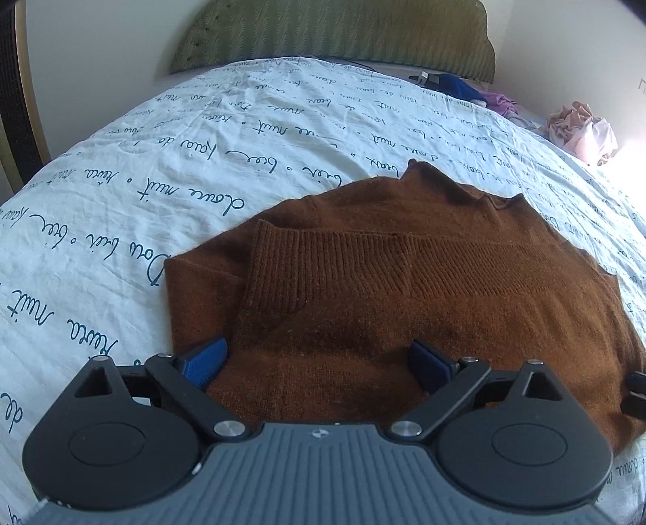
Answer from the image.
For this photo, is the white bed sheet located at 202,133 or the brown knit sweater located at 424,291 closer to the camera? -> the brown knit sweater
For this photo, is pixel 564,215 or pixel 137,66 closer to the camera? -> pixel 564,215
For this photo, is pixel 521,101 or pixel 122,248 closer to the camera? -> pixel 122,248
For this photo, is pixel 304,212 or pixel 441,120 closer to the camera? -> pixel 304,212
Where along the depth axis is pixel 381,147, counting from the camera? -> roughly 13.2 inches
